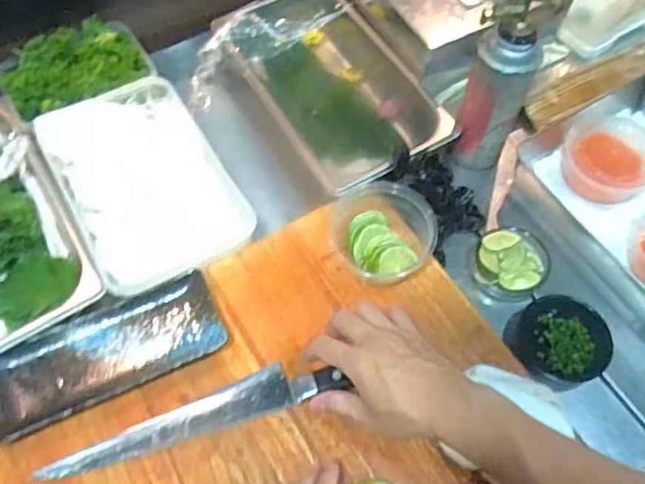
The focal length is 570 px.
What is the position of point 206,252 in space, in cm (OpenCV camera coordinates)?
(-12.0, 1.1, 58.7)

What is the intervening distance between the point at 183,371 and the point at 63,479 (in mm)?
132

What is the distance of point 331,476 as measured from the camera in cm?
45.9

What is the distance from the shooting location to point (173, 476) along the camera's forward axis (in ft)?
1.62

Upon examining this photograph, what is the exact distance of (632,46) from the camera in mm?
760

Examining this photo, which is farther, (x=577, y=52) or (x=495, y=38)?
(x=577, y=52)

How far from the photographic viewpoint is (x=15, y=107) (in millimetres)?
655

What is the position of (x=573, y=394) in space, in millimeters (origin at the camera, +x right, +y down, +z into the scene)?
(247, 149, 561)

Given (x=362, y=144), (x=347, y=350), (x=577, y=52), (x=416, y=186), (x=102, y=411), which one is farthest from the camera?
(x=577, y=52)

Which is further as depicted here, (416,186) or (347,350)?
(416,186)

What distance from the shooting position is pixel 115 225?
0.59m

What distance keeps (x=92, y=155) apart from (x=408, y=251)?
0.36m

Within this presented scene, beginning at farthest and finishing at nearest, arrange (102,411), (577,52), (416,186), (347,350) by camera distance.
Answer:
(577,52) > (416,186) > (102,411) > (347,350)

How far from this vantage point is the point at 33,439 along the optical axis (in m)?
0.50

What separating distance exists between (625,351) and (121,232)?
1.755ft

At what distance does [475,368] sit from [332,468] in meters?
0.16

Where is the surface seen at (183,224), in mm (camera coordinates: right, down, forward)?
(-147, -18, 605)

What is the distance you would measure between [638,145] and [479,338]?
30.3 centimetres

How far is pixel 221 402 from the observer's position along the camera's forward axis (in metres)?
0.52

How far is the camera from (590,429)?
1.781ft

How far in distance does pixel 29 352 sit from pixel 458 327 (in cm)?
40.3

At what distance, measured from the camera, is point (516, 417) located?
0.39 metres

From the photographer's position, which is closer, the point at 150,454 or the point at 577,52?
the point at 150,454
